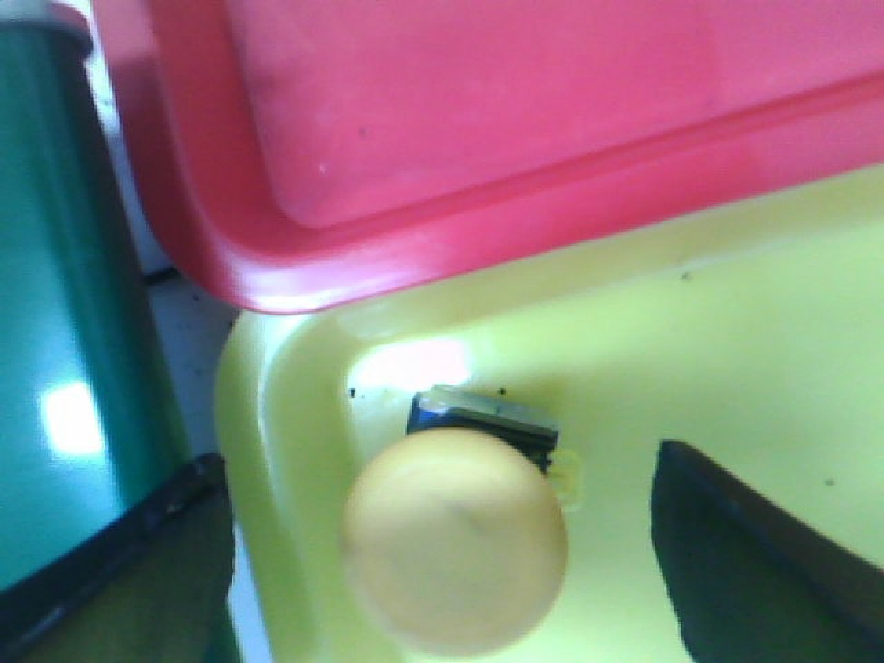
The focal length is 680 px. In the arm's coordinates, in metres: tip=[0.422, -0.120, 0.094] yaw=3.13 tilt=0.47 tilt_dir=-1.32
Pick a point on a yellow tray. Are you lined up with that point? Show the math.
Yellow tray: at (720, 330)
Spot straight below the gripper: (454, 502)
Gap right in the picture ≈ 0.063 m
Gap up in the picture ≈ 0.032 m
Picture right, in the arm's axes = (cos(yaw), sin(yaw)) = (cos(3.13), sin(3.13)) = (-1.000, 0.012)
Picture up, in the arm's axes = (-sin(yaw), cos(yaw)) = (-0.012, -1.000)
Move = gap right * picture right + gap up * picture up = 0.063 * (-1.000, 0.012) + 0.032 * (-0.012, -1.000) = (-0.063, -0.031) m
New position = tip + move = (0.422, -0.120) + (-0.063, -0.031) = (0.359, -0.151) m
Distance to move = sqrt((-0.063)^2 + (-0.031)^2) = 0.070 m
Lined up (within 0.02 m)? 0.070 >= 0.02, so no
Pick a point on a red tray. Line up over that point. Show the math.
Red tray: at (333, 151)
Spot straight below the gripper: (454, 502)
Gap right in the picture ≈ -0.040 m
Gap up in the picture ≈ 0.085 m
Picture right, in the arm's axes = (cos(yaw), sin(yaw)) = (cos(3.13), sin(3.13)) = (-1.000, 0.012)
Picture up, in the arm's axes = (-sin(yaw), cos(yaw)) = (-0.012, -1.000)
Move = gap right * picture right + gap up * picture up = -0.040 * (-1.000, 0.012) + 0.085 * (-0.012, -1.000) = (0.039, -0.085) m
New position = tip + move = (0.422, -0.120) + (0.039, -0.085) = (0.461, -0.205) m
Distance to move = sqrt(0.039^2 + (-0.085)^2) = 0.094 m
Lined up before the move (within 0.02 m)? 0.094 >= 0.02, so no
